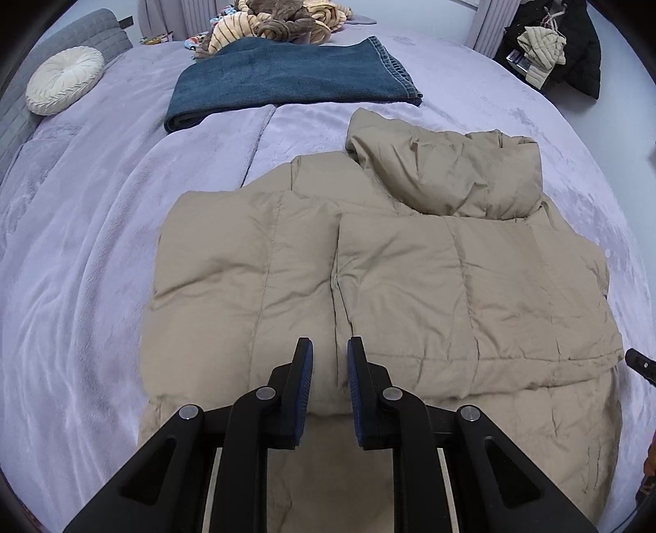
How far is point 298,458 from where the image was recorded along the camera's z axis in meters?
0.136

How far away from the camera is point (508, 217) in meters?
0.221

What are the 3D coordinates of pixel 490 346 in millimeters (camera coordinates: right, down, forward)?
(125, 52, 164)

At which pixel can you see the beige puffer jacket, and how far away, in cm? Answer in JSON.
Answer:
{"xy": [390, 287], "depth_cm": 18.3}

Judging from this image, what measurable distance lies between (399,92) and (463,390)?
439 mm

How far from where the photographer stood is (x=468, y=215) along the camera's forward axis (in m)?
0.224

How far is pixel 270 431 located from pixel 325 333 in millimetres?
108

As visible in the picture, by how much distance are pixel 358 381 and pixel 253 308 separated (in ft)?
0.381

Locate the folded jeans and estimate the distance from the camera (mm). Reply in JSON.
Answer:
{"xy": [287, 82], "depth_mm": 325}

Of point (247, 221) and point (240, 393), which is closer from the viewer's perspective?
point (240, 393)

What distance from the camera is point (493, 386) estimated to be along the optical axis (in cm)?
16.2

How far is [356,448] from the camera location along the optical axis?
0.141 meters

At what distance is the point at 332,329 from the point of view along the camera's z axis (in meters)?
0.171

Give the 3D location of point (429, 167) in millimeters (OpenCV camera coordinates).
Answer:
(96, -107, 212)

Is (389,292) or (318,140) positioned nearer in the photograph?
(389,292)

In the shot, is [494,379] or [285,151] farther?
[285,151]

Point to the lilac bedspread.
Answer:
[82, 287]

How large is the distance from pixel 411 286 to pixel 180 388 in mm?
184

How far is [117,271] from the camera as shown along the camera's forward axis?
0.195 meters

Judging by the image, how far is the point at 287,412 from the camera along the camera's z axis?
0.069 m
